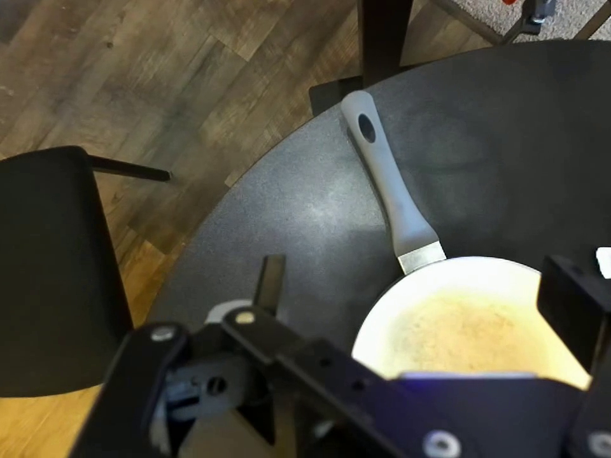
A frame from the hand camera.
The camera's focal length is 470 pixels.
Input: Depth to the spot at (83, 164), please. Tell me briefly.
Output: Roughly 0.908 m from the viewpoint.
Input: What's the distance to the pan at pixel (471, 330) from the camera position? Tell me briefly.
Output: Roughly 0.531 m.
Input: Depth to the spot at (450, 179), please. Tell me briefly.
Output: Looks like 0.542 m.
